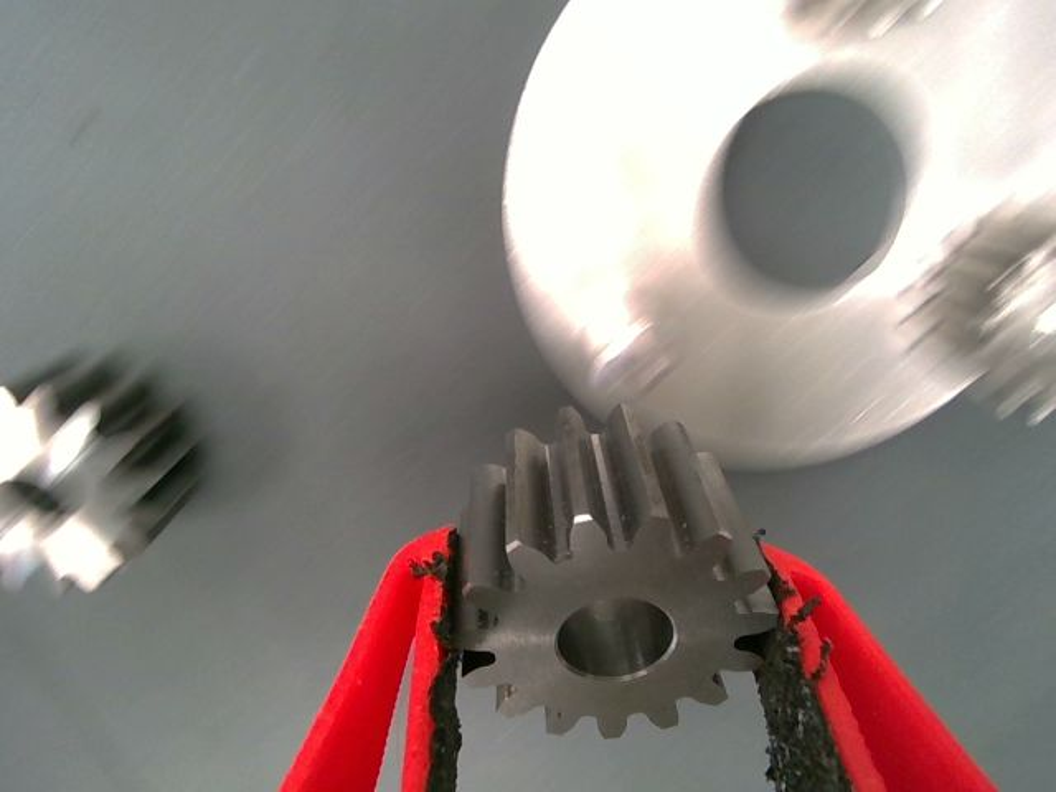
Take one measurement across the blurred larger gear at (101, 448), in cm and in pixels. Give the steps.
Physical size ~ 5.5 cm
Edges: (101, 358), (101, 583)
Size in pixels = 583 - 358 = 225 px
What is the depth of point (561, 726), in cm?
9.2
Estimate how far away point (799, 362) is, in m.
0.17
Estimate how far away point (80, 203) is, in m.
0.15
